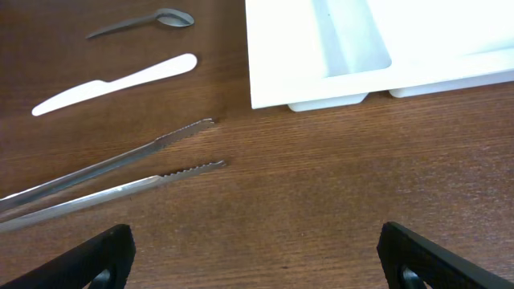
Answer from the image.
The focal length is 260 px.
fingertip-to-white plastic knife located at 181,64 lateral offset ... Left: 7.5 cm
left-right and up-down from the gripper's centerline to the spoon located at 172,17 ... Left: 9.6 cm, up: 7.3 cm
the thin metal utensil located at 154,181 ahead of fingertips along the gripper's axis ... 9.9 cm
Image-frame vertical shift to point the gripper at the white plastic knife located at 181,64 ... Up
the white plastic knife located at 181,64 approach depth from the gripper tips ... 19.3 cm
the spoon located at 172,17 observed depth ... 28.9 cm
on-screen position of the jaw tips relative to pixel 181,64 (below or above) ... Below
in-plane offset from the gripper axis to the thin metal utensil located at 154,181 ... Left: 8.0 cm, down: 4.2 cm
